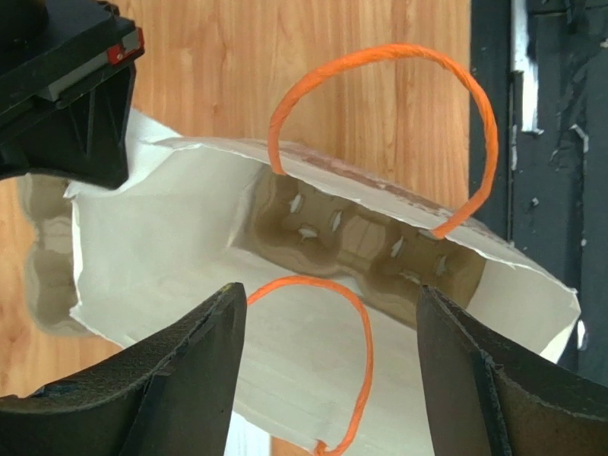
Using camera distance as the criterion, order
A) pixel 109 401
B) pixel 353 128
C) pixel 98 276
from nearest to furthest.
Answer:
pixel 109 401 → pixel 98 276 → pixel 353 128

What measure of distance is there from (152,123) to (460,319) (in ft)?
0.695

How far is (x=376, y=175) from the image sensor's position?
48.9 centimetres

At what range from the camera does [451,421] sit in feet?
0.335

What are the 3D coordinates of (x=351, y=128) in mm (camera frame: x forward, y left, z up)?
(493, -48, 99)

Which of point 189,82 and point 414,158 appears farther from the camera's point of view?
point 189,82

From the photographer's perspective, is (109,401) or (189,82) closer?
(109,401)

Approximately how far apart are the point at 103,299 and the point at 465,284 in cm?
30.6

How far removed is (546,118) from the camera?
435mm

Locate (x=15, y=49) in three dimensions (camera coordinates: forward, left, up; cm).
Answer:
(16.3, 9.2, 5.7)

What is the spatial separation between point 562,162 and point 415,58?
0.548 ft

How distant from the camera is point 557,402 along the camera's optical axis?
65mm

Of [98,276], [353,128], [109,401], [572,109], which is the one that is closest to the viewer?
[109,401]

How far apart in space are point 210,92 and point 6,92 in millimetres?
394

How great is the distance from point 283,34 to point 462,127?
20.5 cm

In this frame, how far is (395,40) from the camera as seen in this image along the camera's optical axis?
475 millimetres

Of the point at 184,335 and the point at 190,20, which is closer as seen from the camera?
the point at 184,335

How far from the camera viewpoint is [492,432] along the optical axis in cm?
7.6

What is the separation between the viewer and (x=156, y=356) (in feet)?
0.300

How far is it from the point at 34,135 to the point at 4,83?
48 mm

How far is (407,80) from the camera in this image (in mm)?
473

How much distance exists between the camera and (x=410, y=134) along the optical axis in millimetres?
476

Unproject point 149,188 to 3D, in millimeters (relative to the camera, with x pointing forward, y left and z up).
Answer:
(300, 92, 23)
